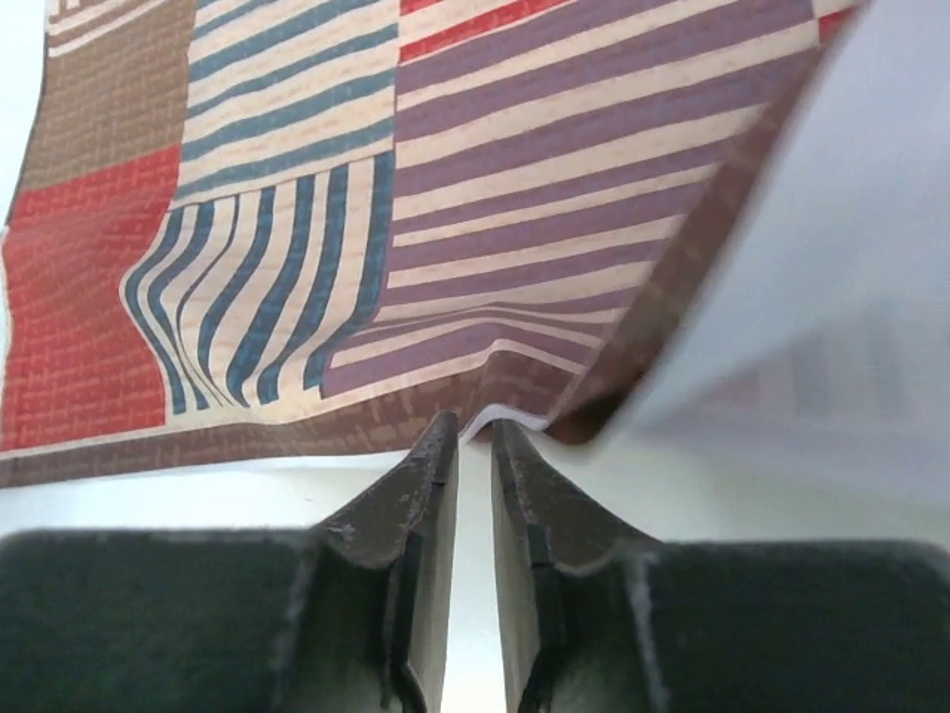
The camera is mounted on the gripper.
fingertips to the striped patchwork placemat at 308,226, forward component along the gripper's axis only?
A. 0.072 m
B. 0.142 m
B.
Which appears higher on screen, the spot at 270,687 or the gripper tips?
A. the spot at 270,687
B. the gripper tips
B.
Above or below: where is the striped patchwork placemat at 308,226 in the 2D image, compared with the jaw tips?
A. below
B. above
B.
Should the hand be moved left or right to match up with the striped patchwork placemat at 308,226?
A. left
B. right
A.
